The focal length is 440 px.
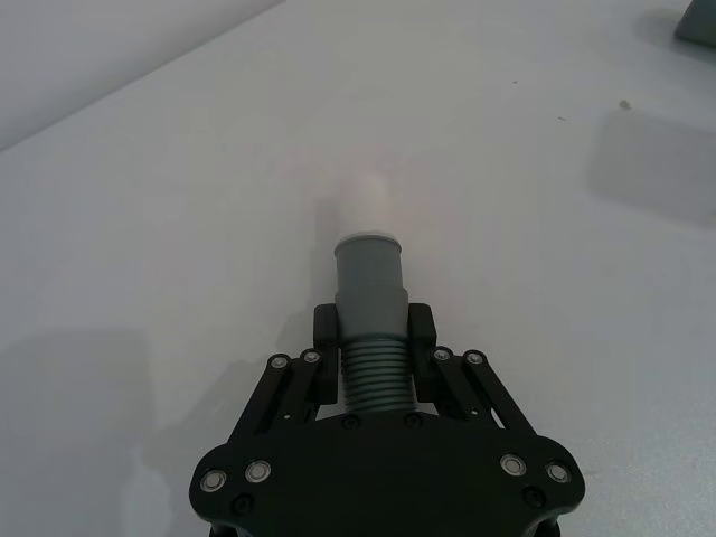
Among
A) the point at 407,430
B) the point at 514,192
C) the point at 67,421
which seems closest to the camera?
the point at 407,430

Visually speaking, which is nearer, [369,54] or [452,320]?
[452,320]

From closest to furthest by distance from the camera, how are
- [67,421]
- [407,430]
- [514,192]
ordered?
[407,430], [67,421], [514,192]

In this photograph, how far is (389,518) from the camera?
80 mm

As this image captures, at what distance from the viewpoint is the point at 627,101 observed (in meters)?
0.19

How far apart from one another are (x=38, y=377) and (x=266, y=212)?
90 millimetres

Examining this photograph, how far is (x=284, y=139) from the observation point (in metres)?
0.18

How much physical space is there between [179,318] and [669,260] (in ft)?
0.58

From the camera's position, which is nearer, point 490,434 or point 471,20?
point 490,434

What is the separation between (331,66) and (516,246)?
0.11m

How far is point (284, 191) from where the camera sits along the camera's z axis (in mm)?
169

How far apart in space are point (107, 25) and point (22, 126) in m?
0.06

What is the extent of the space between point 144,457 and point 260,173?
0.10m

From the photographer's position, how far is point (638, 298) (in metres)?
0.15

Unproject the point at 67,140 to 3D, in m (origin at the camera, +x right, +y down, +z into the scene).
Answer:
(-0.120, -0.050, 0.179)

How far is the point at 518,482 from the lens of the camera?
0.282 feet

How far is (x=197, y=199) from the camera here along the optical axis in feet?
0.54

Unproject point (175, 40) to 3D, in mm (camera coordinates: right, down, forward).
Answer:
(-95, -114, 225)

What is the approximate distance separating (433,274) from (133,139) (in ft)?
0.43

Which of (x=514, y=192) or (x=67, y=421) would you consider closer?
(x=67, y=421)

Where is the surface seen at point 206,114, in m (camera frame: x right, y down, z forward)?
(-0.064, -0.061, 0.183)

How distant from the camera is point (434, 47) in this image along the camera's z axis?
205 millimetres

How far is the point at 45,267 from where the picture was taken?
152 millimetres
